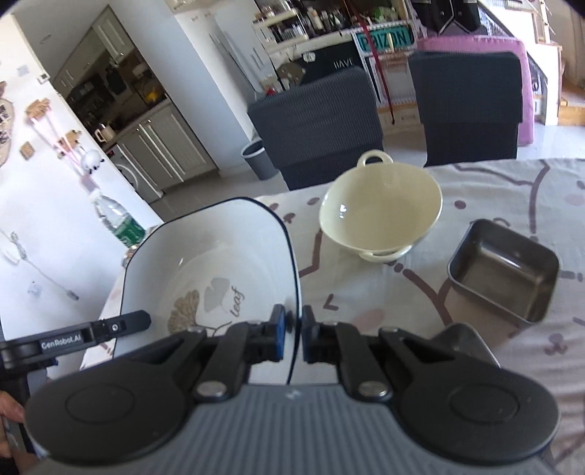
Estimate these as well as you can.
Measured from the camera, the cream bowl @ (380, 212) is 0.42m away.
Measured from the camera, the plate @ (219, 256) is 0.19m away.
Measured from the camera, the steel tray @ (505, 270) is 0.28m away.
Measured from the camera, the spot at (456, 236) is 0.35m away.
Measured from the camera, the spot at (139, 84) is 1.83m away.
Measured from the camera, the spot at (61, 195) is 0.79m away.
